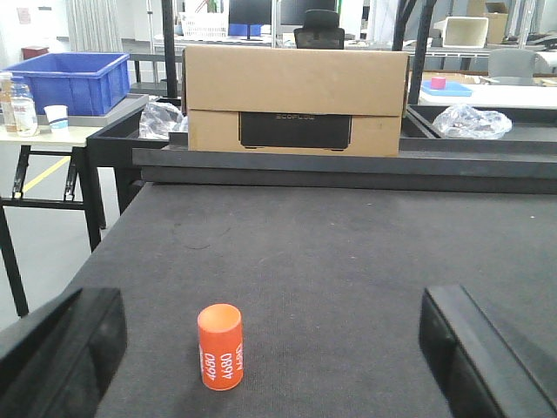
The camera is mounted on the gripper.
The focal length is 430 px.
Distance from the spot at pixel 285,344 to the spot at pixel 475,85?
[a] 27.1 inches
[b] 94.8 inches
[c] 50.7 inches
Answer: b
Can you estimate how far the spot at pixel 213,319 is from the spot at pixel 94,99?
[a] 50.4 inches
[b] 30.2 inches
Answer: a
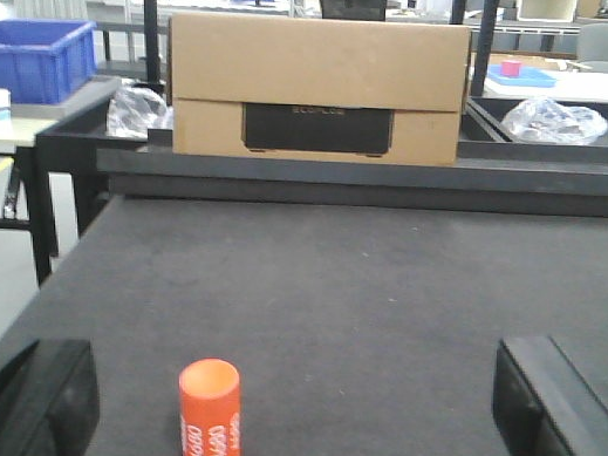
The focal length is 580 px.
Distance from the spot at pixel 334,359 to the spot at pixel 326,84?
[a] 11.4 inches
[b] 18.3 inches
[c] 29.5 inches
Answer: b
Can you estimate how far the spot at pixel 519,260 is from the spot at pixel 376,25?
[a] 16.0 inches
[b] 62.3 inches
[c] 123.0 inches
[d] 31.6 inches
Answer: a
